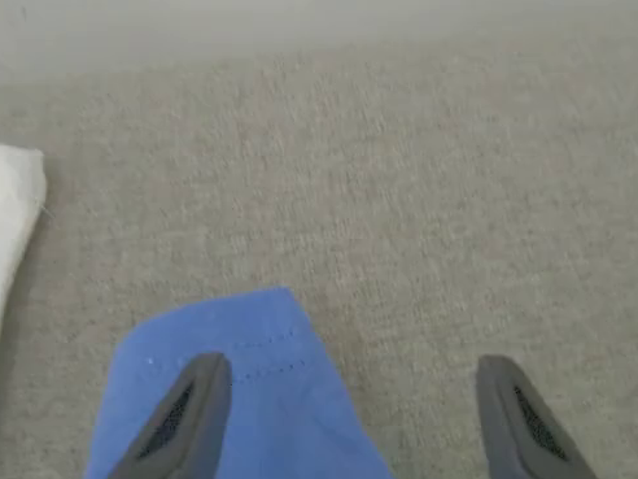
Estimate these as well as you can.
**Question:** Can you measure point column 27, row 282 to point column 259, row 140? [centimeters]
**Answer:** 7.9 cm.

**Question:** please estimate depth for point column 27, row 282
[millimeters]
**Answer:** 179 mm.

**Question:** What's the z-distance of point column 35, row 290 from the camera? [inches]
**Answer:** 7.0 in.

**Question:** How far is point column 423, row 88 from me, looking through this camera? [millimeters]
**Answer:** 218 mm.

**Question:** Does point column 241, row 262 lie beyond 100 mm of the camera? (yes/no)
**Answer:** Yes.

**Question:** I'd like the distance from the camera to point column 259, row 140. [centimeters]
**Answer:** 20.6 cm.

